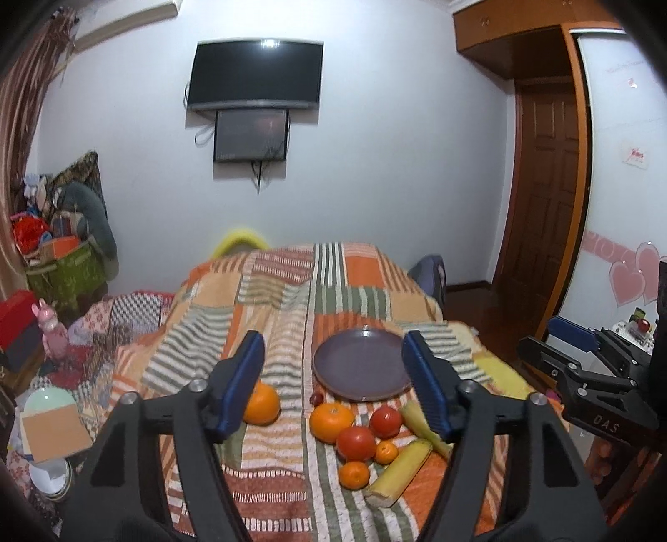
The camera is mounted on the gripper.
- The purple plate at (362, 366) is how far from the camera? A rough figure will do. Tell me briefly.
- Around 18 inches.
- Please tell me the depth of the lone orange at (262, 403) as seen from the camera. A rough figure will do. Tell me briefly.
- Roughly 13 inches from the viewpoint.
- Along the optical axis, what's the offset from the spot at pixel (550, 202) to the spot at pixel (512, 153)? A rough figure will do. Tell me briefly.
- The spot at pixel (512, 153) is 10 inches farther back.
- Depth of the spot at pixel (310, 336) from the viewer? A rough figure will do. Tell me briefly.
- It's 21 inches away.
- Is it the spot at pixel (187, 283) or the spot at pixel (447, 310) that's farther from the camera? Tell me briefly.
- That would be the spot at pixel (447, 310).
- Which of the two, the spot at pixel (178, 218) or the spot at pixel (298, 75), is further from the camera? Tell me briefly.
- The spot at pixel (178, 218) is the more distant one.
- What is the true 3D distance from the purple plate at (362, 366) to the lone orange at (262, 403)? A rough figure will do. Tell me briefly.
- Close to 8 inches.
- Report the point-to-point distance between the spot at pixel (310, 336) and the spot at pixel (178, 218). A rough figure will do. Tell me briefly.
- That's roughly 48 inches.
